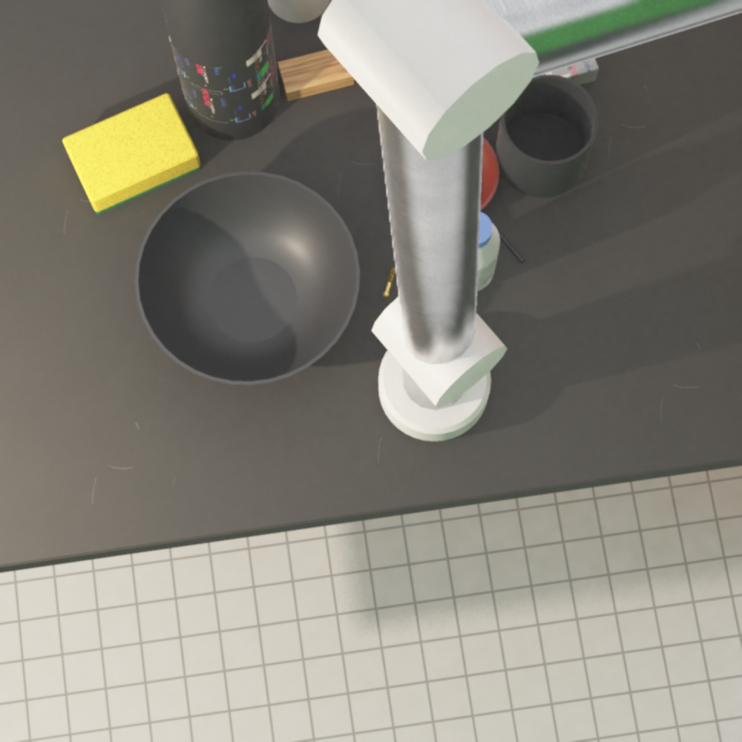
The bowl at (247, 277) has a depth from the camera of 160 cm.
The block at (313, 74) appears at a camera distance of 164 cm.
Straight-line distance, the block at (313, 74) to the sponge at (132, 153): 19 cm.
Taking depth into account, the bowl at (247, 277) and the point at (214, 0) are 29 cm apart.
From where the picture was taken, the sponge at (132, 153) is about 160 cm away.
